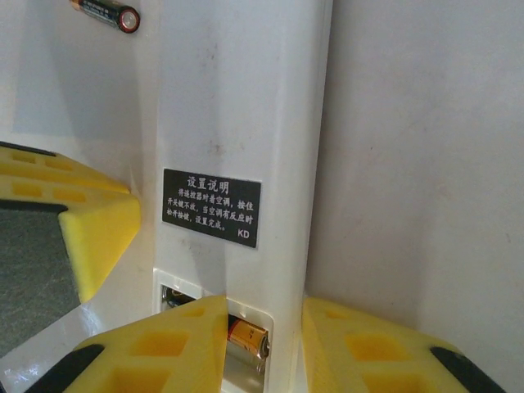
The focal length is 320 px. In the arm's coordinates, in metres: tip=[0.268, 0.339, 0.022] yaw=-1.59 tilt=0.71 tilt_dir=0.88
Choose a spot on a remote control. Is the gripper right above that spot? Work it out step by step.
Remote control: pixel (238, 123)
Spot straight below the gripper: (265, 311)
Gap right in the picture ≈ -0.002 m
Gap up in the picture ≈ 0.053 m
Picture right, in the arm's axes = (cos(yaw), sin(yaw)) = (cos(-1.59), sin(-1.59)) = (-0.019, -1.000)
Picture up, in the arm's axes = (-sin(yaw), cos(yaw)) = (1.000, -0.019)
Move = gap right * picture right + gap up * picture up = -0.002 * (-0.019, -1.000) + 0.053 * (1.000, -0.019) = (0.053, 0.001) m
Goal = tip + move = (0.268, 0.339) + (0.053, 0.001) = (0.321, 0.340) m
Length of the move = sqrt(0.053^2 + 0.001^2) = 0.053 m
Lined up (within 0.02 m)? 0.053 >= 0.02, so no
